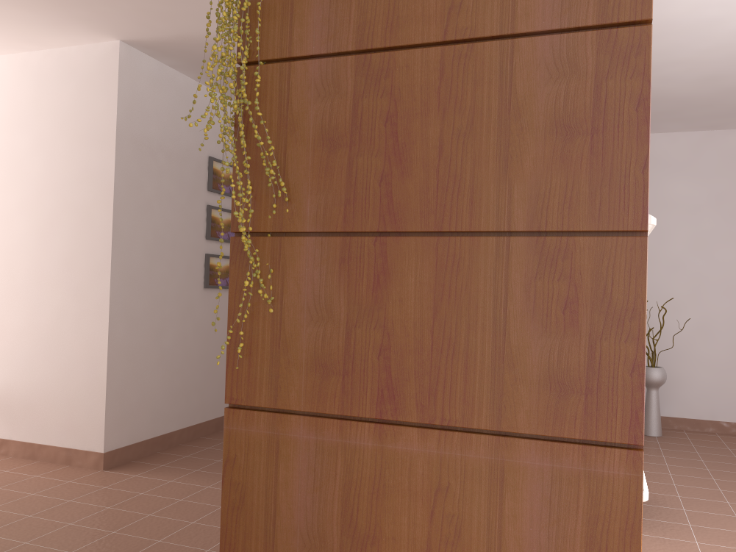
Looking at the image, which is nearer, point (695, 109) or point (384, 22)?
point (384, 22)

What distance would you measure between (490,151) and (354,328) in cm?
47

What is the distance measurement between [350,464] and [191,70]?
3581mm

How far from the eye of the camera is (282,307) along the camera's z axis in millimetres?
1473

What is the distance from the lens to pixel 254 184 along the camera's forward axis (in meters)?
1.51

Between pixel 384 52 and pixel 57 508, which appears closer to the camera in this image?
pixel 384 52

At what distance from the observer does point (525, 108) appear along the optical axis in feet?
4.28

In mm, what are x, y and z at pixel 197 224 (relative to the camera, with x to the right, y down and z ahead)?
(-1196, -361, 4566)

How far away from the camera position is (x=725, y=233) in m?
5.38

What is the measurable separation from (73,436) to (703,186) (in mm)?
5092

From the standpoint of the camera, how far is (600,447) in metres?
1.24

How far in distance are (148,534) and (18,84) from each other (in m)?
2.91

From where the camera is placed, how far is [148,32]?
12.1ft

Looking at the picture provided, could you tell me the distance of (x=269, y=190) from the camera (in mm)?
1493

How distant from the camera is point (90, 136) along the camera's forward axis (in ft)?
12.6

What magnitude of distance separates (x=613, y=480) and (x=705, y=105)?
4.36 meters

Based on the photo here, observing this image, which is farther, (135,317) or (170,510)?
(135,317)

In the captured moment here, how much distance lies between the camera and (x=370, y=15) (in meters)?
1.42

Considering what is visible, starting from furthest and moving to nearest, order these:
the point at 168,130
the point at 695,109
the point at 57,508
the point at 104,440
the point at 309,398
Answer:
the point at 695,109 > the point at 168,130 > the point at 104,440 > the point at 57,508 > the point at 309,398

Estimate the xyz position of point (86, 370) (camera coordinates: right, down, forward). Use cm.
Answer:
(-165, 55, 381)

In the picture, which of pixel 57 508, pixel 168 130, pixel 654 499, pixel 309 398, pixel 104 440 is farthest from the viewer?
pixel 168 130

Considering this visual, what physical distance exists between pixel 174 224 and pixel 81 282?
0.74 metres

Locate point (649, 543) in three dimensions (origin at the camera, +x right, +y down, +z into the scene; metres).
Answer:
(1.24, 1.18, 2.88)
